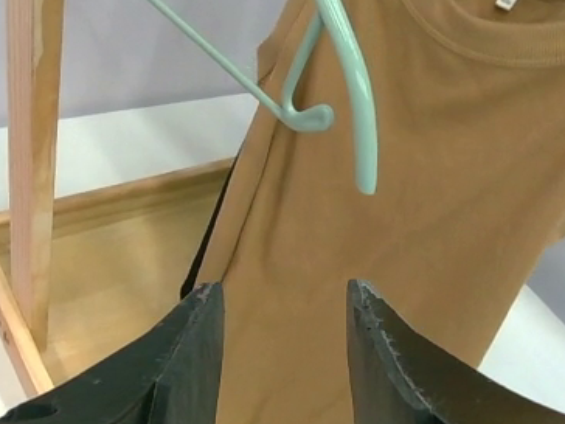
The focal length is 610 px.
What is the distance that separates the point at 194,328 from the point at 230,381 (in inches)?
16.45

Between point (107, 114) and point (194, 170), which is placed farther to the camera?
point (107, 114)

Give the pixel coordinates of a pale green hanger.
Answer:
[326,0]

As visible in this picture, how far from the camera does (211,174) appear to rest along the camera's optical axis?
0.742 meters

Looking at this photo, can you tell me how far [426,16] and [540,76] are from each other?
75mm

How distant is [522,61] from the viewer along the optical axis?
1.121 feet

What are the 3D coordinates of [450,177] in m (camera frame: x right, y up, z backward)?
(0.106, 0.021, -0.383)

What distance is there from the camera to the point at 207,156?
2.745 ft

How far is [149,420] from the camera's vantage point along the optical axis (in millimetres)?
73

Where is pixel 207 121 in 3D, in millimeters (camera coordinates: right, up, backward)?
(-110, 131, -888)

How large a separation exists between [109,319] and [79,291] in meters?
0.045

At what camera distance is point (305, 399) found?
0.485m

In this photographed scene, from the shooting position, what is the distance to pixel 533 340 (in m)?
0.770

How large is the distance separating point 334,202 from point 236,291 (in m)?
0.112

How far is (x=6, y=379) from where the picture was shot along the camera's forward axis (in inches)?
21.39

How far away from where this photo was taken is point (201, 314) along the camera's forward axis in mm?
118

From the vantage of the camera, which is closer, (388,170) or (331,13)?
(331,13)
